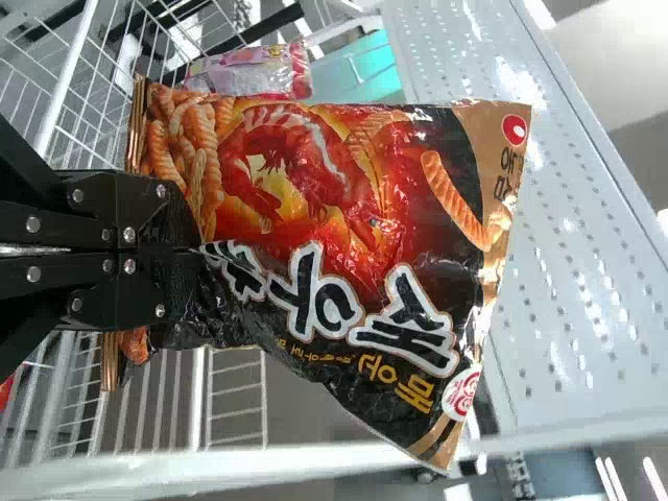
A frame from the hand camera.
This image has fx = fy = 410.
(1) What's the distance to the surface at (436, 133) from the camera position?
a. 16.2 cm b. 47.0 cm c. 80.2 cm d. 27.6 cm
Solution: a. 16.2 cm
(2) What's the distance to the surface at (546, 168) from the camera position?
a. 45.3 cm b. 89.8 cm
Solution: a. 45.3 cm
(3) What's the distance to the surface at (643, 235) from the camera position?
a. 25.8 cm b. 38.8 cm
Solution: b. 38.8 cm
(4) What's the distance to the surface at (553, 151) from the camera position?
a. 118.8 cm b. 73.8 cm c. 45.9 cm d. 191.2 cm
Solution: c. 45.9 cm
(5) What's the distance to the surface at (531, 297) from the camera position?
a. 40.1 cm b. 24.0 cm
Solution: a. 40.1 cm
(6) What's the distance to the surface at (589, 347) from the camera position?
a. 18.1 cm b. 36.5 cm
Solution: b. 36.5 cm
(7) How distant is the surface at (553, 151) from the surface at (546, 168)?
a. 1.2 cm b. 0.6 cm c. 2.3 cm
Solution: c. 2.3 cm
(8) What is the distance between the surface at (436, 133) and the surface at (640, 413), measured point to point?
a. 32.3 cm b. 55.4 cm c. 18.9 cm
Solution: a. 32.3 cm
